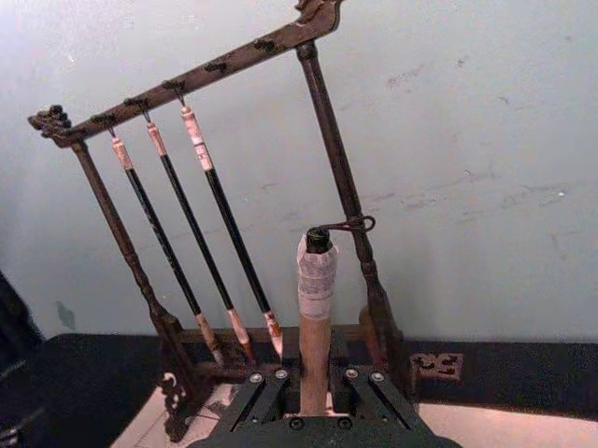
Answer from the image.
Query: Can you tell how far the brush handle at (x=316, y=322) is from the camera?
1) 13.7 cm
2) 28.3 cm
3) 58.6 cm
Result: 1
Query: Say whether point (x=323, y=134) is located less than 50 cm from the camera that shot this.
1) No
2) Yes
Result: 2
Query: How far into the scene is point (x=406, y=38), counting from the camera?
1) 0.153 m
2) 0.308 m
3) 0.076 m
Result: 2
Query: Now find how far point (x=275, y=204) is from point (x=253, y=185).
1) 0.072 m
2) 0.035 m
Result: 2
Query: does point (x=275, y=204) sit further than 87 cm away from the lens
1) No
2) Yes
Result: 1
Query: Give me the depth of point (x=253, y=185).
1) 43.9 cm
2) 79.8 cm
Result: 1
